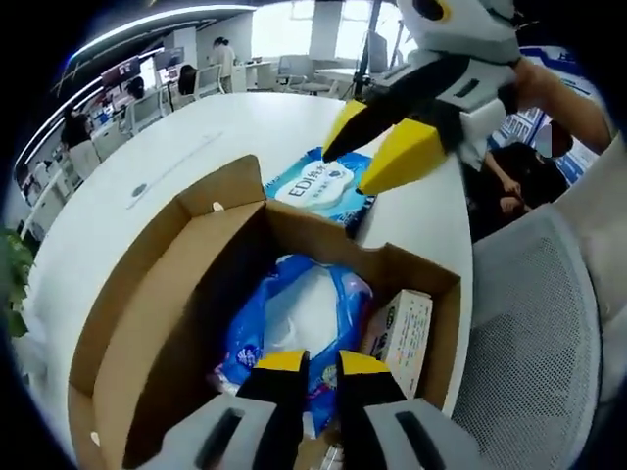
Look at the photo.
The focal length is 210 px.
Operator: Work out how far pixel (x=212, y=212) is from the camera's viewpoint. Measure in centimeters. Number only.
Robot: 19.2
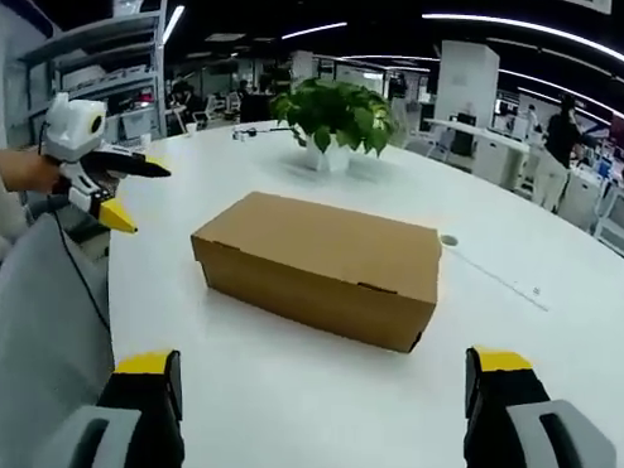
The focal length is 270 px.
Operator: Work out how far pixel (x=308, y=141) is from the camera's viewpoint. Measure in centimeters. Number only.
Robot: 77.7
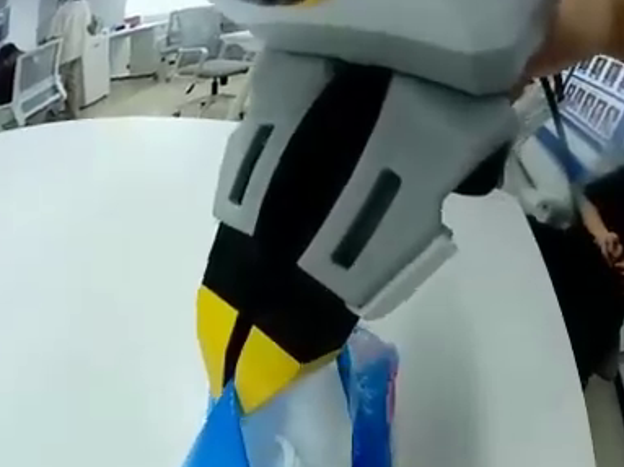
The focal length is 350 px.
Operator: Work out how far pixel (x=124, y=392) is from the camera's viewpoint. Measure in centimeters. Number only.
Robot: 17.2
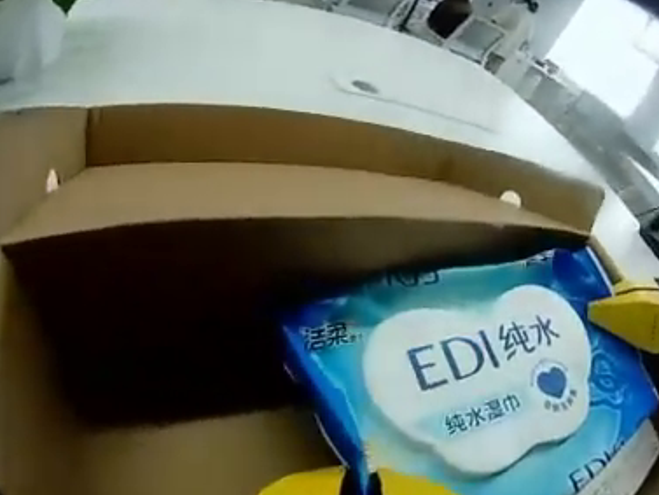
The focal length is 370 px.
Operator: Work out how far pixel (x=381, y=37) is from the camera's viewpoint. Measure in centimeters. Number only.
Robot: 79.6
